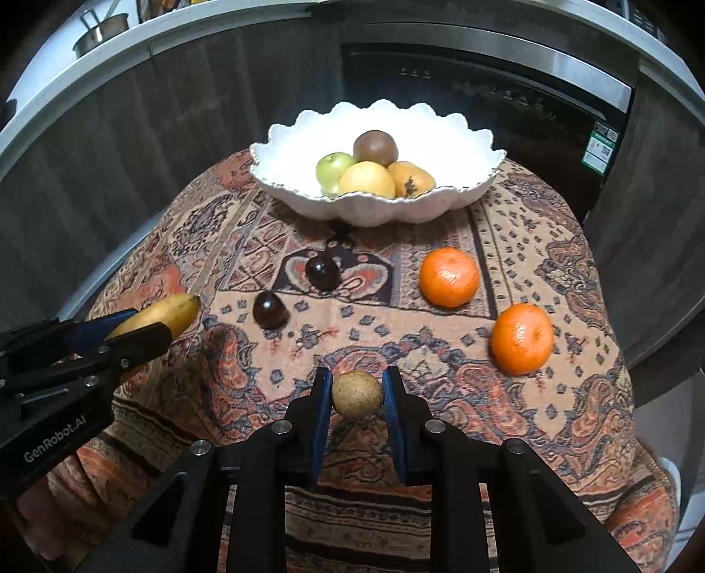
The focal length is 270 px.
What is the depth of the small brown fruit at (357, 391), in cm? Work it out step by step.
Physical size ≈ 2.1 cm
Edge pixels: (357, 370), (357, 418)
Size in pixels = 418 − 370 = 48 px
Distance from the camera = focal length × physical size ÷ size in pixels = 270 × 2.1 ÷ 48 = 11.8 cm
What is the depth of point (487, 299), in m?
0.206
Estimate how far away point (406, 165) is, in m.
0.255
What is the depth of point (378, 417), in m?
0.161
